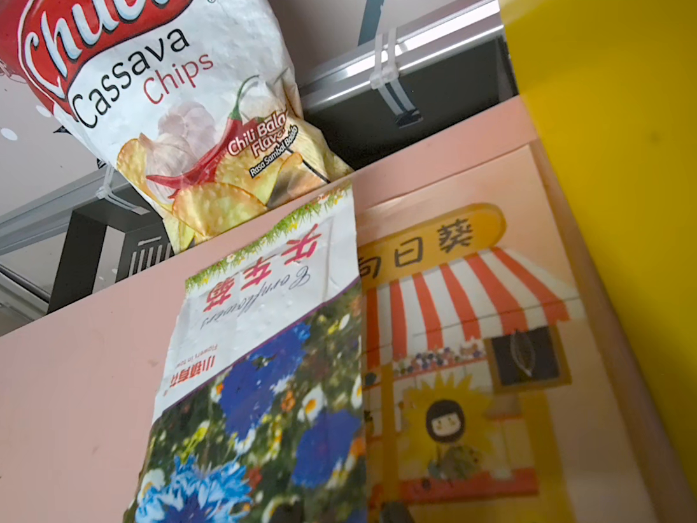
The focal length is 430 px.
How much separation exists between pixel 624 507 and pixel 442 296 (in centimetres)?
6.8

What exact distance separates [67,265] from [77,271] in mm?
11

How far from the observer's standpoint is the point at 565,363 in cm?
10.9

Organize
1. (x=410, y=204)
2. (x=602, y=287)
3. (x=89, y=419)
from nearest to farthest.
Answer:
1. (x=602, y=287)
2. (x=410, y=204)
3. (x=89, y=419)

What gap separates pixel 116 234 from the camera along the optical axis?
44.3 cm

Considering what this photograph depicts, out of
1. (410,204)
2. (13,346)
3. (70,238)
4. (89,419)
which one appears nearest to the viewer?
(410,204)

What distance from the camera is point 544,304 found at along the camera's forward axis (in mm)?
122

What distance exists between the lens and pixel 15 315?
27.35 inches

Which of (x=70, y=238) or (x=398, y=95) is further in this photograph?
(x=70, y=238)

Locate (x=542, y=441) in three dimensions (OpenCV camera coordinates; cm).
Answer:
(4.5, 3.9, 10.1)

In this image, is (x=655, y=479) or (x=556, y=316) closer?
(x=655, y=479)

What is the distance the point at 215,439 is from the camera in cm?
14.6

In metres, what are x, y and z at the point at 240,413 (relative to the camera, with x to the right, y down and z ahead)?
(-0.038, 0.050, 0.147)

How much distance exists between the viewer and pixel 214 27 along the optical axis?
0.781ft

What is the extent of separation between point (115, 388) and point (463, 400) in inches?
6.72

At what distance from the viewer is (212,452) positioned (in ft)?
0.472

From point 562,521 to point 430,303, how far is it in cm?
6.5

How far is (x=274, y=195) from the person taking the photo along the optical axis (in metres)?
0.256

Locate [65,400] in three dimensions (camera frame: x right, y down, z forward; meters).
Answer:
(-0.151, 0.069, 0.220)

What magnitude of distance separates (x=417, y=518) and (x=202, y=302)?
0.139 meters

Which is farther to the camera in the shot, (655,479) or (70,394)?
(70,394)

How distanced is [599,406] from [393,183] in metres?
0.116

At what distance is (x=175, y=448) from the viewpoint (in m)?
0.154
